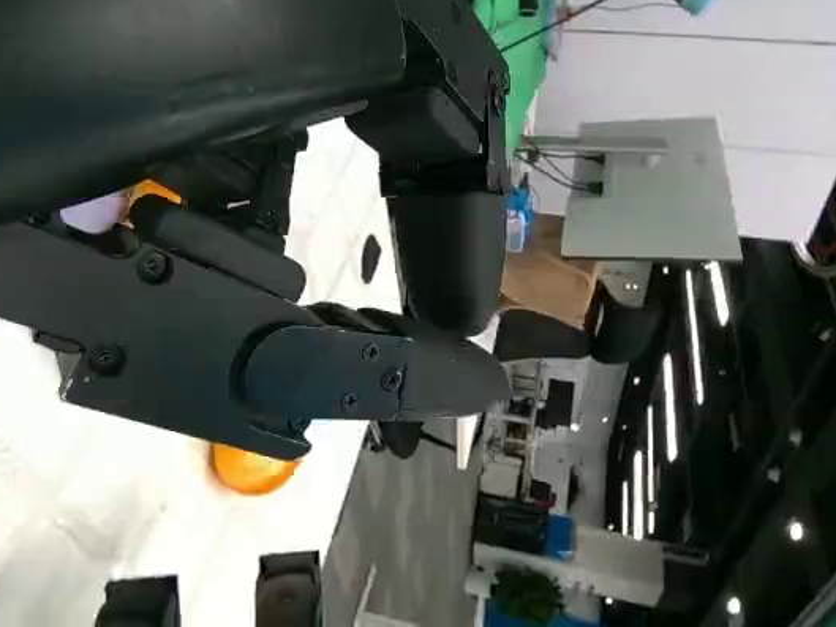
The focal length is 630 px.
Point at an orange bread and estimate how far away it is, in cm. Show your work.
Location: (253, 469)
Edges: (208, 465), (287, 479)
Apparent span = sqrt((287 - 208)^2 + (479 - 465)^2) = 80 px
Actual span: about 5.4 cm
Distance from the camera = focal length * actual span / apparent span = 630 * 5.4 / 80 = 42.5 cm
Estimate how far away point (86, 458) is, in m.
0.30
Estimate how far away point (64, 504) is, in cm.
29.0
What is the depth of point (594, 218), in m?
1.35
